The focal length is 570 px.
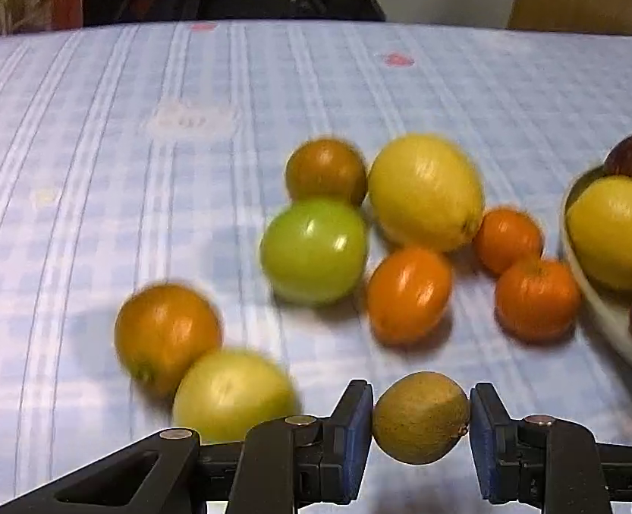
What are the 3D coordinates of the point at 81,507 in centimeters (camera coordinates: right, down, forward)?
(-3.5, 3.5, 7.1)

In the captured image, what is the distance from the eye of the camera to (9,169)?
0.307 meters

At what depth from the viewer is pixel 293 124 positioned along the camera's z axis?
0.353 m

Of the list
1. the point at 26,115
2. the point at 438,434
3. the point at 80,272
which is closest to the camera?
the point at 438,434

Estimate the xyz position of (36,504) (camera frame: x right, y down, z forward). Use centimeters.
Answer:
(-4.3, 3.5, 7.1)

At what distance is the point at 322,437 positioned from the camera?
10.4cm

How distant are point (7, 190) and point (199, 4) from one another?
941 mm

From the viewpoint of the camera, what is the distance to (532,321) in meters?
0.228

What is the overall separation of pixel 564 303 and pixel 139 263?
19.3 centimetres

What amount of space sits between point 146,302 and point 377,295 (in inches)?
3.56

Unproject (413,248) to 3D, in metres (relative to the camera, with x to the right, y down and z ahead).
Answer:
(0.041, -0.004, 0.236)

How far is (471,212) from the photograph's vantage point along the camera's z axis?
24.5 cm

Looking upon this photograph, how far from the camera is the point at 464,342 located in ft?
0.785

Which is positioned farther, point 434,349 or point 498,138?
point 498,138

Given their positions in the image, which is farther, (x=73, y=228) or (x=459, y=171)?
(x=73, y=228)

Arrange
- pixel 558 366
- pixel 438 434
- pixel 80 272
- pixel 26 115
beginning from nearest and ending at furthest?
pixel 438 434 → pixel 558 366 → pixel 80 272 → pixel 26 115

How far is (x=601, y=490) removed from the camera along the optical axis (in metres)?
0.070

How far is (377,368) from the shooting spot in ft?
0.747

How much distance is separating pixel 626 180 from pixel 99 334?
10.07 inches

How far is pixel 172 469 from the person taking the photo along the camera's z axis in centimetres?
8.5

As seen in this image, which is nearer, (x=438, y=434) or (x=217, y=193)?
(x=438, y=434)

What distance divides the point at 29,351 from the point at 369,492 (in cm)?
15.3

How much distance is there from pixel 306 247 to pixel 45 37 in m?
0.382
